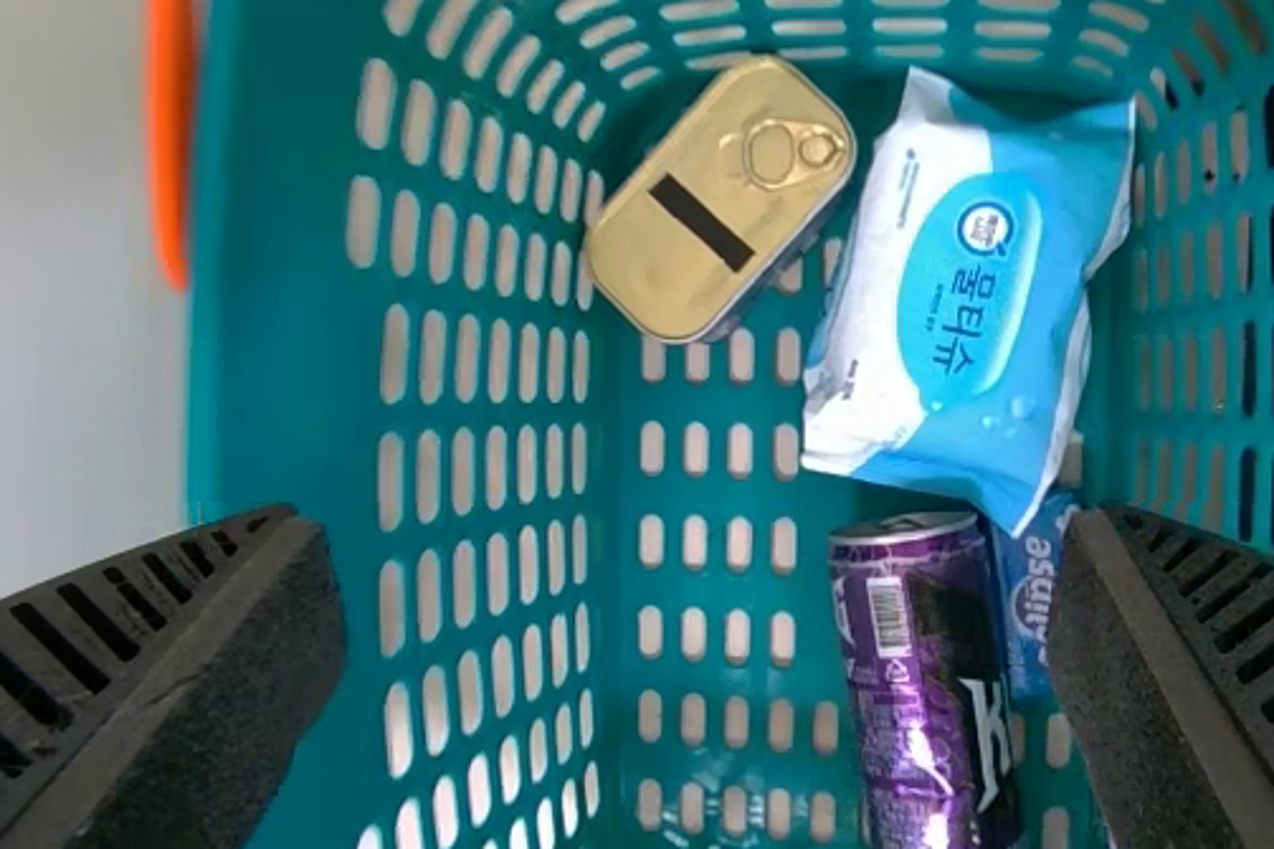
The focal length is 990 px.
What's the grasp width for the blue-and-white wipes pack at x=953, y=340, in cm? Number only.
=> 8.4
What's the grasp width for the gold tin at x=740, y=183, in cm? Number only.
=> 5.9
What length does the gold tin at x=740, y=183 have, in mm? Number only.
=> 99
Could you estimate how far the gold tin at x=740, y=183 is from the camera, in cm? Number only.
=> 33.2
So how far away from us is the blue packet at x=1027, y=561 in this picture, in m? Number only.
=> 0.354
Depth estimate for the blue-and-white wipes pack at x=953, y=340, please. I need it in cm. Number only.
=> 32.8
